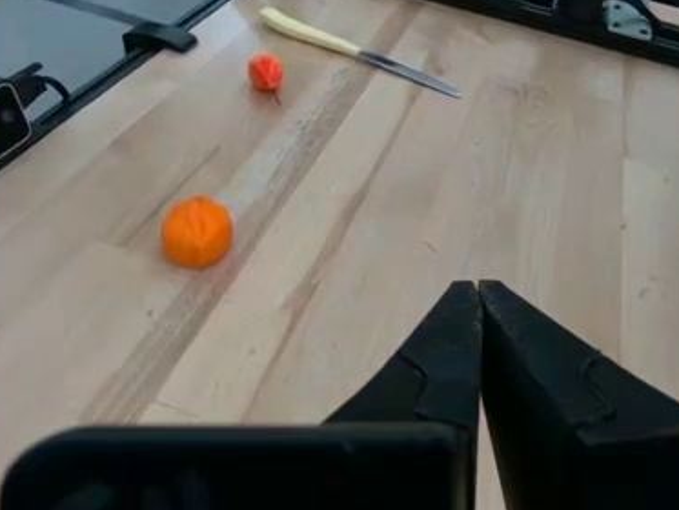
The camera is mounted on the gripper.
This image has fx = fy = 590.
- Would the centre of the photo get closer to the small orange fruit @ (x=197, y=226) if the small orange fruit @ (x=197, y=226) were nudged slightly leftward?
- no
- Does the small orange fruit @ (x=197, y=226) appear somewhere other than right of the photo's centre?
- yes
